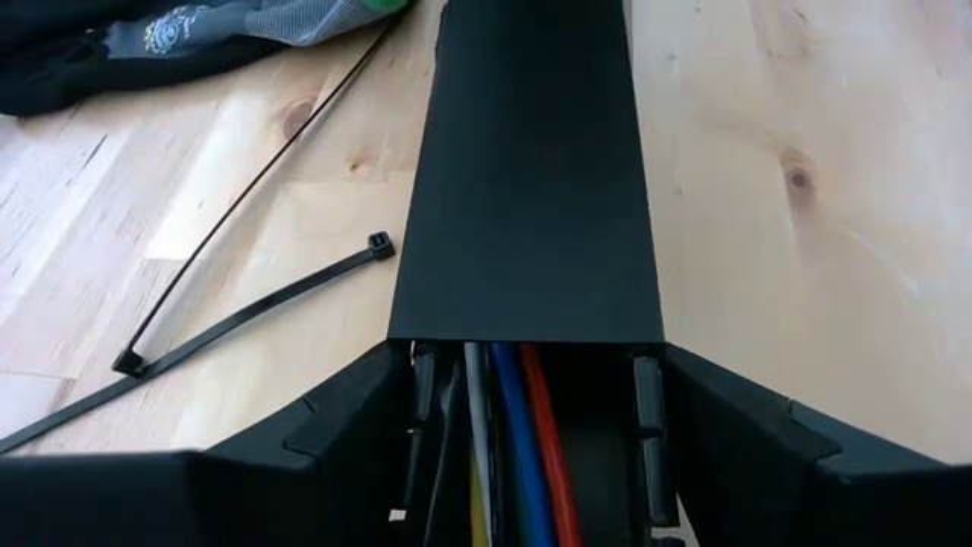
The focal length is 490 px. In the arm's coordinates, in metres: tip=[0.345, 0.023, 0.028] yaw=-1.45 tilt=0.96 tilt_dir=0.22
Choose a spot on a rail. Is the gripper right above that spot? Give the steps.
Rail: at (532, 169)
Going straight down, the gripper lands at: (535, 363)
Gap right in the image ≈ 0.002 m
Gap up in the image ≈ 0.034 m
Image right, in the arm's axes = (cos(yaw), sin(yaw)) = (cos(-1.45), sin(-1.45)) = (0.121, -0.993)
Image up, in the arm's axes = (-sin(yaw), cos(yaw)) = (0.993, 0.121)
Move = gap right × image right + gap up × image up = 0.002 × (0.121, -0.993) + 0.034 × (0.993, 0.121) = (0.034, 0.002) m
Goal = tip + move = (0.345, 0.023) + (0.034, 0.002) = (0.379, 0.025) m
Distance to move = √(0.034² + 0.002²) = 0.034 m
Lined up (within 0.02 m)? 0.034 ≥ 0.02, so no
